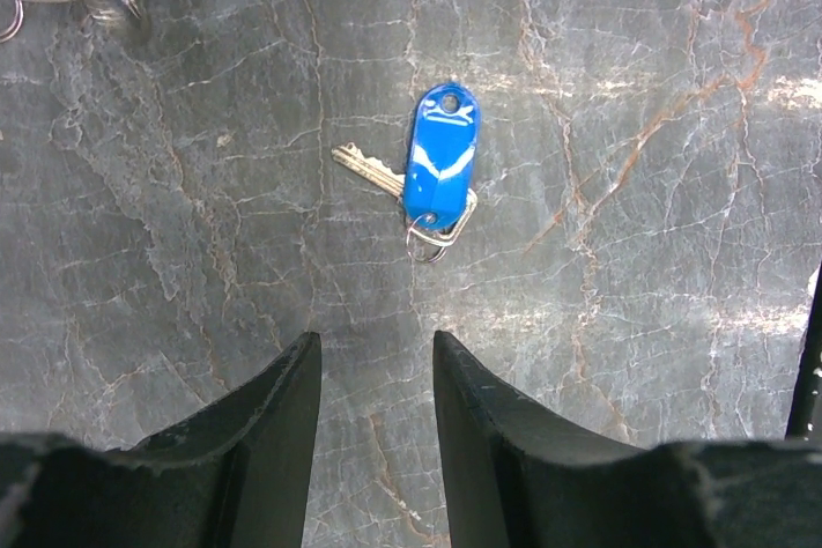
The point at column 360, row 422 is 0.0 cm above the table.
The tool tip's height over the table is 3.7 cm.
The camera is 17.9 cm above the table.
